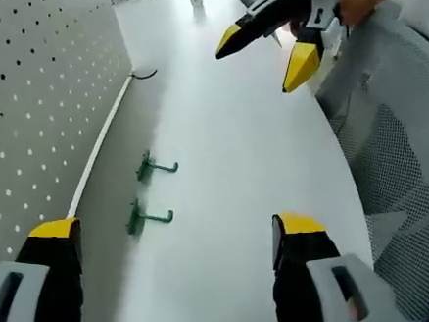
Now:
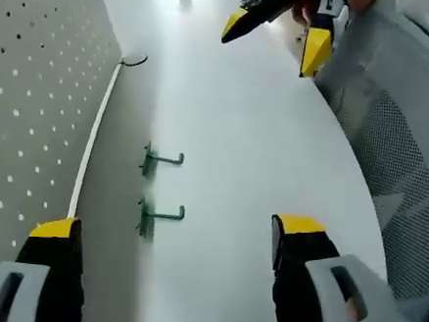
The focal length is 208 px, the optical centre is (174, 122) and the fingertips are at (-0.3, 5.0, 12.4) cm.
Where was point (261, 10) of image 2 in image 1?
[255, 25]
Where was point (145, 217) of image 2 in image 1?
[136, 217]
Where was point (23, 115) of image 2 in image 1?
[33, 119]
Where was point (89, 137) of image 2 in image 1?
[95, 144]
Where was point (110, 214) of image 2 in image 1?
[106, 213]
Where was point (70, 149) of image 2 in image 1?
[76, 153]
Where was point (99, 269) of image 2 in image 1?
[93, 268]
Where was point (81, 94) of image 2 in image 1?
[90, 104]
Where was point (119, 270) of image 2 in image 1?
[108, 265]
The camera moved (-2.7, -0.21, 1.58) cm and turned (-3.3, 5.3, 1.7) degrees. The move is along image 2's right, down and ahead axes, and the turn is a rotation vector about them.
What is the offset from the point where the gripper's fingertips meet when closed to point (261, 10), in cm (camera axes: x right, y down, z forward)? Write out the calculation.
Match in image 1: (255, 25)
Lens distortion: too large to triangulate
Estimated depth: about 19.6 cm
Right of the camera: about 9.8 cm
Down from the camera: about -12.8 cm
Offset = (right, down, depth) - fingertips = (9.8, -12.8, 19.6) - (-0.3, 5.0, 12.4) = (10.1, -17.8, 7.2) cm
Would the fingertips close on that exact spot? no
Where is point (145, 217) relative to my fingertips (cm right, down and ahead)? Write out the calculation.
Match in image 1: (136, 217)
Lens distortion: large, but it mostly cancels out here
Without the rotation = (136, 217) rotated by (3.3, -5.3, -1.7) degrees = (120, 206)
Shift in x = 120 - 145 = -25 px
Pixels from centre = 120 - 174 = -54 px
Depth = (focal length * move right - pixels from centre * move ahead) / shift = (208 * (-2.7) - (-54) * 1.58) / (-25) = (-561.6 - (-85.32)) / (-25) = -476.28 / (-25) = 19.1 cm
Right of the camera: about -2.9 cm
Down from the camera: about 9.4 cm
Offset = (right, down, depth) - fingertips = (-2.9, 9.4, 19.1) - (-0.3, 5.0, 12.4) = (-2.6, 4.4, 6.7) cm
Would the fingertips close on that exact spot? no
